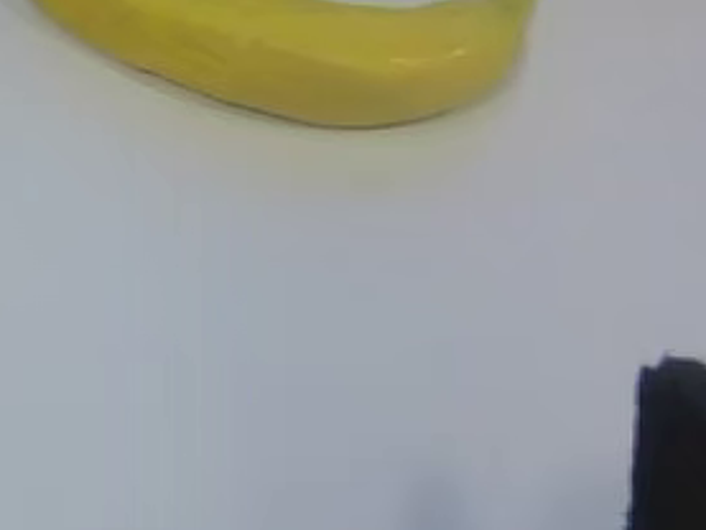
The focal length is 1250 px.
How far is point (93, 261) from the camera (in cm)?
39.7
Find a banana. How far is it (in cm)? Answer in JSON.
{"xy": [261, 26], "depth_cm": 41.4}
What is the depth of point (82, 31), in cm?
44.3
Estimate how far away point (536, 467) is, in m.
0.363
